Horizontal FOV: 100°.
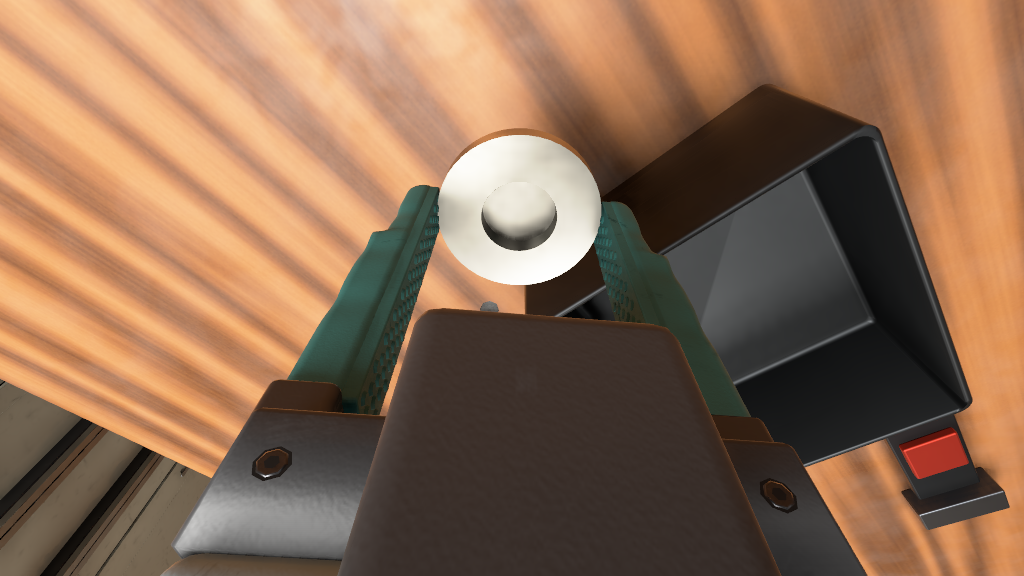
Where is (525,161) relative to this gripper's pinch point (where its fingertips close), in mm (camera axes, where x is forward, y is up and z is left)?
(-18, 15, -2)

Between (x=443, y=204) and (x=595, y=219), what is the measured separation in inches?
2.20

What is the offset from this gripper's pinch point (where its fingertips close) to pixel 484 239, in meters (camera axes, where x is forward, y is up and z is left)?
(0.000, -0.010, 0.013)

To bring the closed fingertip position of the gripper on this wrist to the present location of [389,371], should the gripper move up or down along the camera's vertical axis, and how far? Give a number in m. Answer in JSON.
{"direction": "down", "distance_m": 0.047}

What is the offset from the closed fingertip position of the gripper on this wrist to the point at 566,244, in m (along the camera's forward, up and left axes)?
(0.000, -0.012, -0.018)

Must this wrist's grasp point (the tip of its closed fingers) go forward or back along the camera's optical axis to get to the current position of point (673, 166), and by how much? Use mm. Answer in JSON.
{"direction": "forward", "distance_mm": 81}

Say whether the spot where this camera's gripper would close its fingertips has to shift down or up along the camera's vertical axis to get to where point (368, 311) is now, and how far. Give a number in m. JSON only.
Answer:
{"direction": "down", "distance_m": 0.033}

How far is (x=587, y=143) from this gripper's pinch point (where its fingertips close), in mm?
124

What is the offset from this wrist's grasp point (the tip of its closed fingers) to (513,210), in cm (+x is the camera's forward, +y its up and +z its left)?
(0.1, 0.2, 0.2)

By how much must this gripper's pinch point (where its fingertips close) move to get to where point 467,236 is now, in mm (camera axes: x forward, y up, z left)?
(-1, -9, 20)

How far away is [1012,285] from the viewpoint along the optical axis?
1.056 feet

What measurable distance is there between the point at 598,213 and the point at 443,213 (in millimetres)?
57

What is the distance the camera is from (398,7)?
227mm

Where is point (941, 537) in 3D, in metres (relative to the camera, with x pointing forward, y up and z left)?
(0.538, -0.308, -0.530)

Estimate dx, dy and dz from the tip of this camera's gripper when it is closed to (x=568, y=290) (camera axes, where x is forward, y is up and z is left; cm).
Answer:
(6.9, -2.9, -2.8)

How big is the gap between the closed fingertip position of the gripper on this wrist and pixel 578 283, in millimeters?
79

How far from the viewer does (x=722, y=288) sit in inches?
12.57

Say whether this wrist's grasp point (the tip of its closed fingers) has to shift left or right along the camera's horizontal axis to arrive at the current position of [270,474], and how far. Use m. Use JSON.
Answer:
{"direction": "left", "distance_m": 0.033}

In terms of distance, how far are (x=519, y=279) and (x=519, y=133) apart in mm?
57

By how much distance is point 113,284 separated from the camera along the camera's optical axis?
1.085ft
